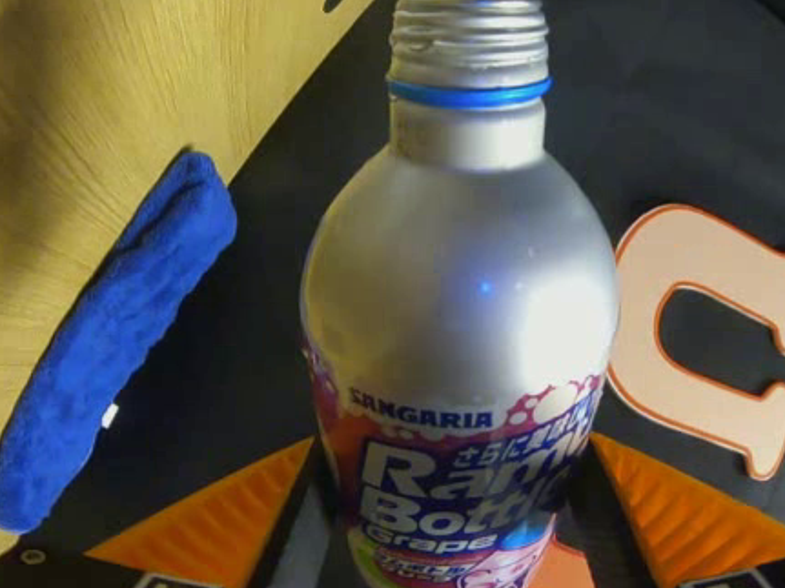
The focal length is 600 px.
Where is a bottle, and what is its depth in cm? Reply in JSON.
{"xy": [459, 281], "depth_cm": 9.1}
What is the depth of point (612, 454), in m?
0.127
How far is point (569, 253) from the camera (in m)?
0.096
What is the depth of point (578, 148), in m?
0.567
